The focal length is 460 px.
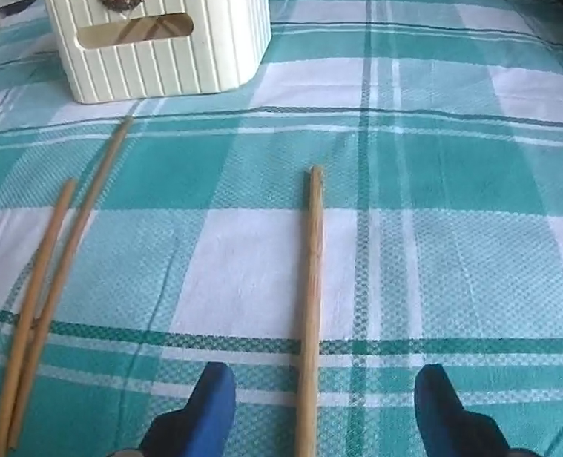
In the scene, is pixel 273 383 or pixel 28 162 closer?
pixel 273 383

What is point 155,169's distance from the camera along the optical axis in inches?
10.53

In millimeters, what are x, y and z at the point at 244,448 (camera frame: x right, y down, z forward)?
(-14, 77, 148)

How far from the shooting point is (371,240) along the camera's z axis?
0.694 feet

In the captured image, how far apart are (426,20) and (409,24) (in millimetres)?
23

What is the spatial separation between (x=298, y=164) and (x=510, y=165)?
125mm

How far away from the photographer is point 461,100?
29.5 centimetres

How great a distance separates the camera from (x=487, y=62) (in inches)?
13.25

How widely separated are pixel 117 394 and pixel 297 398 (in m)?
0.07

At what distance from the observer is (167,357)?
6.99 inches

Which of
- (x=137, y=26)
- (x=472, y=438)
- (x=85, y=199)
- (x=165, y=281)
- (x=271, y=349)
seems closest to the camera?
(x=472, y=438)

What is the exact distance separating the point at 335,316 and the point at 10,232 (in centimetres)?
20.0

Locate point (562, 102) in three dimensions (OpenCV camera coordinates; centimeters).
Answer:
(21.0, -9.9, 28.9)

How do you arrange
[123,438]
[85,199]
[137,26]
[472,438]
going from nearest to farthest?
[472,438], [123,438], [85,199], [137,26]

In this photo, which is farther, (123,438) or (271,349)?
(271,349)

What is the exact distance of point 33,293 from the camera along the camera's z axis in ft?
0.67

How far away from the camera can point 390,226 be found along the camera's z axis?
21.6 cm

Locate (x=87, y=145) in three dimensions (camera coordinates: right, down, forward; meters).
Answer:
(-0.137, -0.059, 0.297)

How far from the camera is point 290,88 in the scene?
32.0 centimetres

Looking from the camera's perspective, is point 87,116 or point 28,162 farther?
point 87,116

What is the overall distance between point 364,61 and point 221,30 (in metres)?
0.12

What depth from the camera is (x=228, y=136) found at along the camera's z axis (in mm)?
284
